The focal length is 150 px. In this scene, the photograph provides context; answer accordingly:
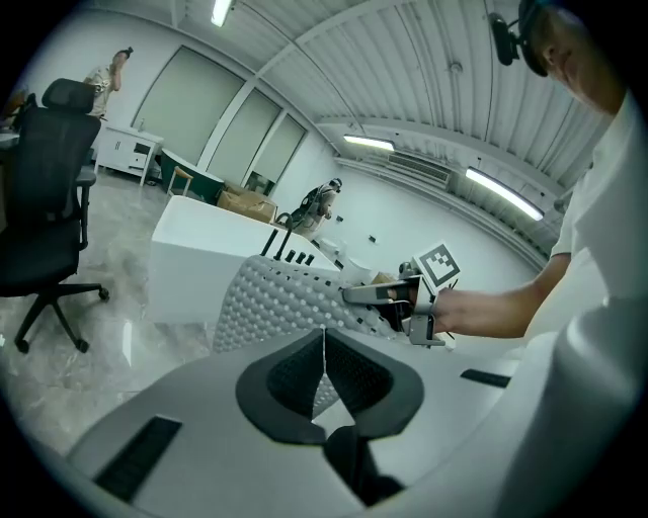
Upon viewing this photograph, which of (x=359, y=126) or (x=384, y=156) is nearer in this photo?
(x=359, y=126)

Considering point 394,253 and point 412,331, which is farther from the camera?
point 394,253

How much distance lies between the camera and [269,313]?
0.918ft

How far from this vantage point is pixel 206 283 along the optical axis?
0.708 meters

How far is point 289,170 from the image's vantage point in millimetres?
3459

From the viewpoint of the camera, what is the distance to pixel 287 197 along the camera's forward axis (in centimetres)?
384.9

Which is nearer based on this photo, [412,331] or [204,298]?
[412,331]

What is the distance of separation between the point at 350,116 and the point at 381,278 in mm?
3147

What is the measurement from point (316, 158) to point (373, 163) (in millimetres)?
1486

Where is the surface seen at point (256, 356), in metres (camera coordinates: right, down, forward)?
(-0.035, 0.051, 0.068)

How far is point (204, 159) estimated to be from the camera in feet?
7.217

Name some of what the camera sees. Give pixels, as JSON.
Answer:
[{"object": "mat", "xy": [278, 305]}]

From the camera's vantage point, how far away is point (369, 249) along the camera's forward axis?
3.520m

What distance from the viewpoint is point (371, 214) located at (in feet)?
11.805

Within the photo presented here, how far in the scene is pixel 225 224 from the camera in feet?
3.200

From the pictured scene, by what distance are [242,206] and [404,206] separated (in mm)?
3244

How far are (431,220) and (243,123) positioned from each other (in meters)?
4.343

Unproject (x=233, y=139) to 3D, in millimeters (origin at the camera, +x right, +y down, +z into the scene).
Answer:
(-1801, -2386, 2350)
